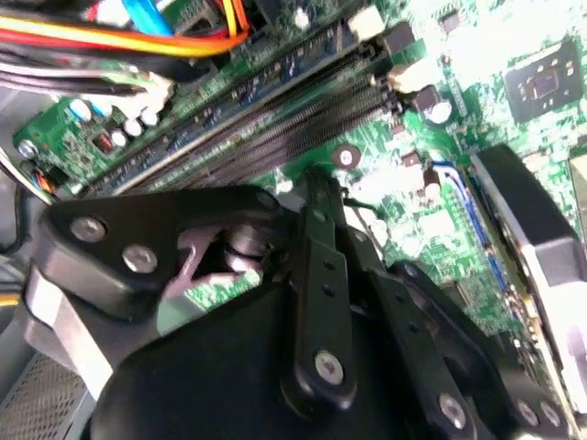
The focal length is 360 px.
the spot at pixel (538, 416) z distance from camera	8 centimeters.
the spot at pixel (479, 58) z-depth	12 centimeters.
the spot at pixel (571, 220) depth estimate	16 centimeters.
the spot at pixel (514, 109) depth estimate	13 centimeters.
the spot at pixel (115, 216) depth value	8 centimeters.
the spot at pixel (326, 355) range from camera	7 centimeters.
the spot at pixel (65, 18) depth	8 centimeters.
